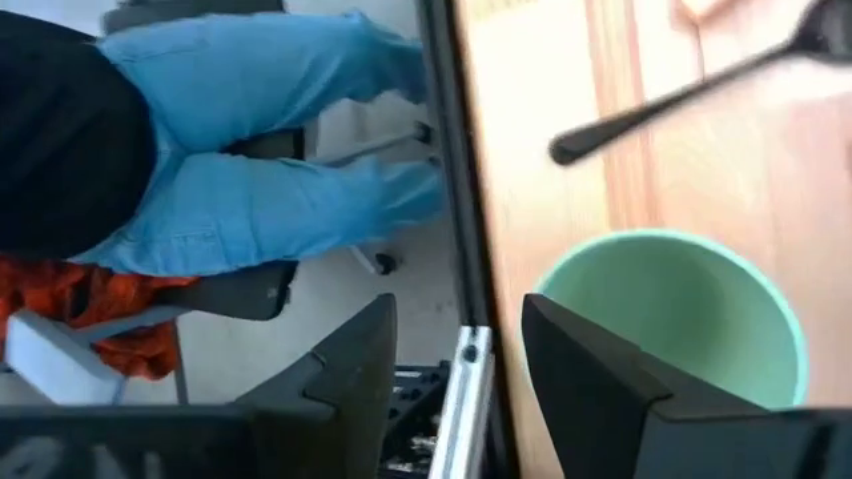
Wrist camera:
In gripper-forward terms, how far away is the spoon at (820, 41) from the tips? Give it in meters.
Estimated 0.107 m.

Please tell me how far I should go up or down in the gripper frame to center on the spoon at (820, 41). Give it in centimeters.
Move 7.0 cm up.

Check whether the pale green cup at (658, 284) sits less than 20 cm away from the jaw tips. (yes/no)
Yes.

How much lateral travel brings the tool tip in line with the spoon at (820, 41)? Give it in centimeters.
From here, 15.9 cm to the right.

